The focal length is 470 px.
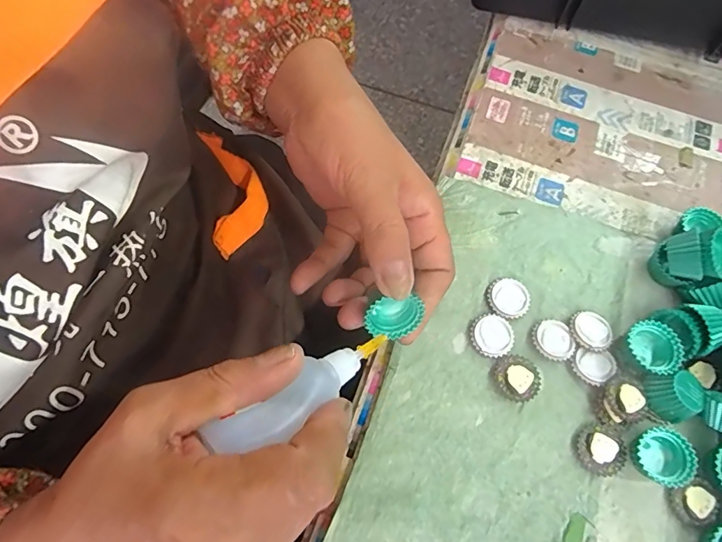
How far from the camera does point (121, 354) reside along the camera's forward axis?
0.28m

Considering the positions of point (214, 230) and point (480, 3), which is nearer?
point (214, 230)

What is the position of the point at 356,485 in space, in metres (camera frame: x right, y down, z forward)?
(-0.003, 0.123, 0.270)

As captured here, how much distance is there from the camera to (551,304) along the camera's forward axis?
317 millimetres

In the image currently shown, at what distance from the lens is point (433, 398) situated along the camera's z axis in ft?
0.95

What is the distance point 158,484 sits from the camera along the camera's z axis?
16.6cm

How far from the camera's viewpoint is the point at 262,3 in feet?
0.84

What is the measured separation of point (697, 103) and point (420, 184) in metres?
0.29

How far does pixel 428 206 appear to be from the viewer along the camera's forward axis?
10.17 inches

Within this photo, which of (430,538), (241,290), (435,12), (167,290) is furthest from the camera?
(435,12)

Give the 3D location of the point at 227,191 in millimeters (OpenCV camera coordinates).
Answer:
(-105, -63, 372)

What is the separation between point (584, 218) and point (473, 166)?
88 millimetres

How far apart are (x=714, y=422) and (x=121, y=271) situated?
0.35 m

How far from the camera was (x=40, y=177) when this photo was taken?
0.685ft

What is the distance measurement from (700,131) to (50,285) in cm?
46.6

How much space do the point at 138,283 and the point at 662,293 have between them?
13.68 inches

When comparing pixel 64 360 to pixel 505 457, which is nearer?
pixel 64 360

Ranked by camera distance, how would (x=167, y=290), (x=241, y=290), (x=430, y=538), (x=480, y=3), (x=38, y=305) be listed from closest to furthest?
1. (x=38, y=305)
2. (x=430, y=538)
3. (x=167, y=290)
4. (x=241, y=290)
5. (x=480, y=3)

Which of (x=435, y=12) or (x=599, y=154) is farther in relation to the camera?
(x=435, y=12)

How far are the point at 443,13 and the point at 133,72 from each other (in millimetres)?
1498

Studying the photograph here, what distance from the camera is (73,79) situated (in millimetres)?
207

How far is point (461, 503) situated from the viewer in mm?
271

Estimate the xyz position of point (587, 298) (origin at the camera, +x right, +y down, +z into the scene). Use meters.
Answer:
(0.154, 0.019, 0.319)
